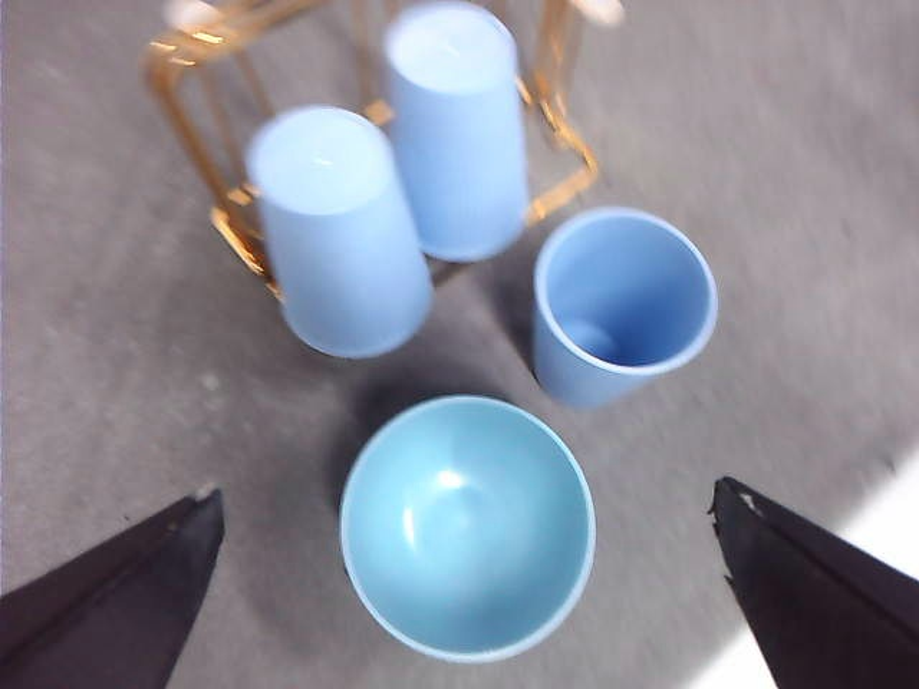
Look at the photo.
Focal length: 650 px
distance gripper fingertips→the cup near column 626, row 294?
26.6 cm
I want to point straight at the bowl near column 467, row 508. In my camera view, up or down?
down
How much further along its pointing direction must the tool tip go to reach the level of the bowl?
20.0 cm
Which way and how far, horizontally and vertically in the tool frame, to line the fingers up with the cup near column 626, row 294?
8.7 cm to the right; 3.1 cm down
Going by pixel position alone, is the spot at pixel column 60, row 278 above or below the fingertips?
above
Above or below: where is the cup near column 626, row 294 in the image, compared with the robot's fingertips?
above
